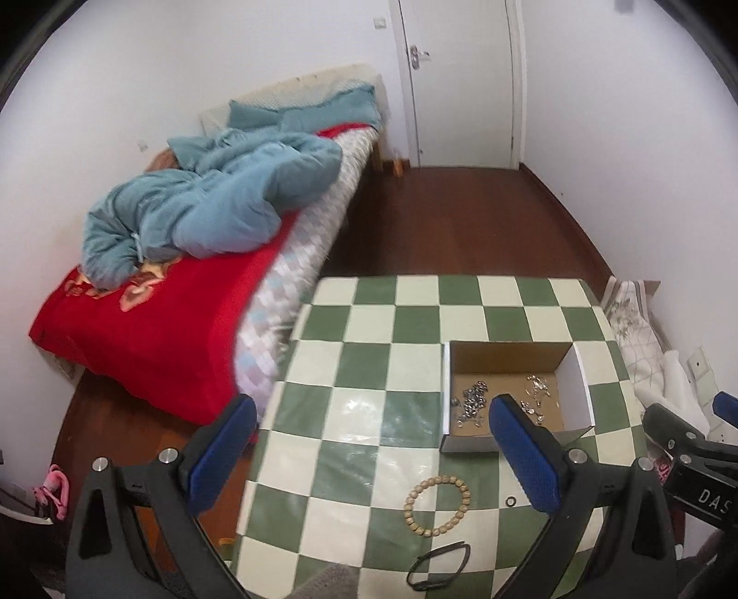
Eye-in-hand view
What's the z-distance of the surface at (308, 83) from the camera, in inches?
62.4 in.
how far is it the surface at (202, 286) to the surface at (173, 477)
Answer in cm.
56.0 cm.
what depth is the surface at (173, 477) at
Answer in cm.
5.3 cm.
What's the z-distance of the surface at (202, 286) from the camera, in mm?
515 mm.
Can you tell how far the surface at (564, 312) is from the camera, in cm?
41.9 cm.
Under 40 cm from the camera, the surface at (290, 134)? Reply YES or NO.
NO.
